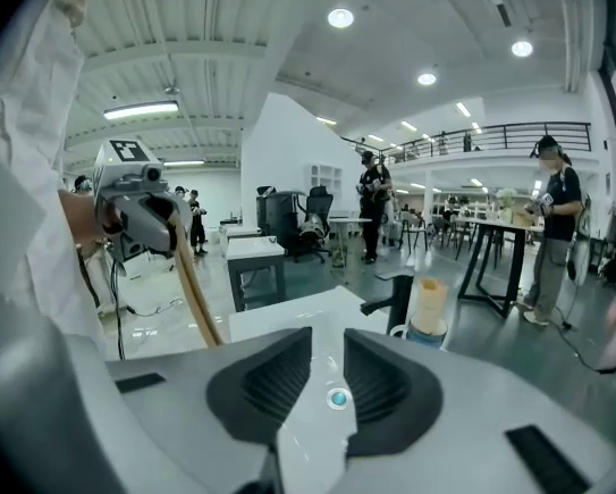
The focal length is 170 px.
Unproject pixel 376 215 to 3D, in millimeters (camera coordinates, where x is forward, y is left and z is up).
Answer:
(2304, -972, 459)

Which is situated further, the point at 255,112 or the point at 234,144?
the point at 234,144

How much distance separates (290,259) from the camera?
9.005 feet

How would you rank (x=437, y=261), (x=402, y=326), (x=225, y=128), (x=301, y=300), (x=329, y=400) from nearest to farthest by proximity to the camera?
(x=329, y=400), (x=402, y=326), (x=301, y=300), (x=437, y=261), (x=225, y=128)

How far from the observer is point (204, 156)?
155.70 inches

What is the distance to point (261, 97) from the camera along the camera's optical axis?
1.93m

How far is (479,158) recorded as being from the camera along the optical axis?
3.06 m

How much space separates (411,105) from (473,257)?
18.501 feet

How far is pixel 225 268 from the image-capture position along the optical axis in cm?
308.5

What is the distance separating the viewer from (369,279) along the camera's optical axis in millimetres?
1919

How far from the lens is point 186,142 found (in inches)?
136.41

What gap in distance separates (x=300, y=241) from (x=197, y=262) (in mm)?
2422

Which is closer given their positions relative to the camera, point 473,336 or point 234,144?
point 473,336

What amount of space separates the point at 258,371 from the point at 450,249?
13.836 feet

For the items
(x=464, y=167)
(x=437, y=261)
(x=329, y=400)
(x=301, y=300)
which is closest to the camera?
(x=329, y=400)

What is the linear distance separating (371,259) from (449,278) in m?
1.17

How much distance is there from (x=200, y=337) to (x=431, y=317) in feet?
5.92

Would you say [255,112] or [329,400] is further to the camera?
[255,112]

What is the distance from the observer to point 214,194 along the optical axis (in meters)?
4.42

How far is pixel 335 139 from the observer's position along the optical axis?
4.19 m

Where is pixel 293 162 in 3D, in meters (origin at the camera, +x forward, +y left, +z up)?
(3.588, 0.355, 1.862)

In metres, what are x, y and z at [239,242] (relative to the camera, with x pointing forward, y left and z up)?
(1.556, 0.633, 0.041)

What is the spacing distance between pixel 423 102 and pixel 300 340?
21.761 ft
